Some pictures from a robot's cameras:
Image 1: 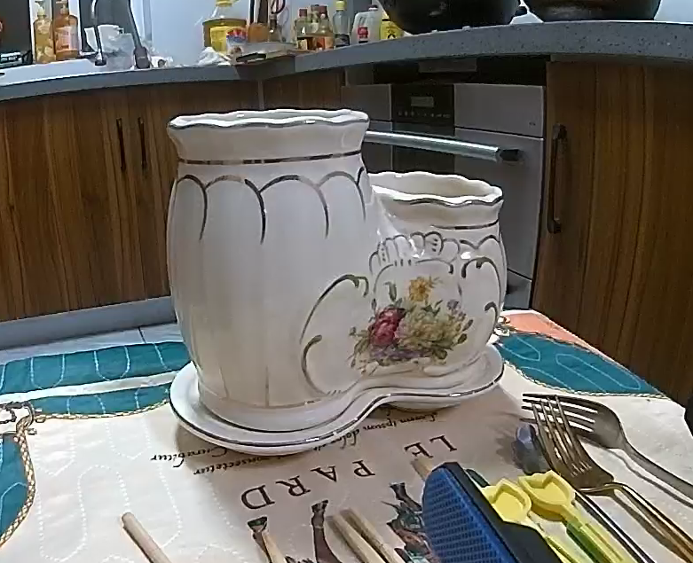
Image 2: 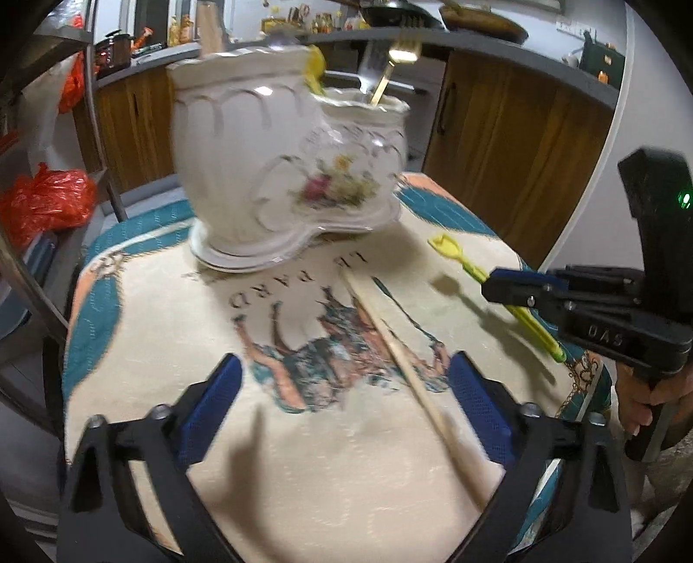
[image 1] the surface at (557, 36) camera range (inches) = 25.5
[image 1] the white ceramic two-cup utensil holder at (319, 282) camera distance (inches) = 8.2
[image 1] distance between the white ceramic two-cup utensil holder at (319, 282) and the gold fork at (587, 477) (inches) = 6.4
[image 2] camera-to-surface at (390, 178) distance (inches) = 7.2
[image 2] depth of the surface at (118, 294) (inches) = 6.3
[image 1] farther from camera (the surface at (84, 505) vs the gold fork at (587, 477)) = gold fork at (587, 477)
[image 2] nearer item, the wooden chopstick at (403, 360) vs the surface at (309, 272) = wooden chopstick at (403, 360)
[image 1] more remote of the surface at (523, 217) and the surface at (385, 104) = surface at (385, 104)
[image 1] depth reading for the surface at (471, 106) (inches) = 33.9
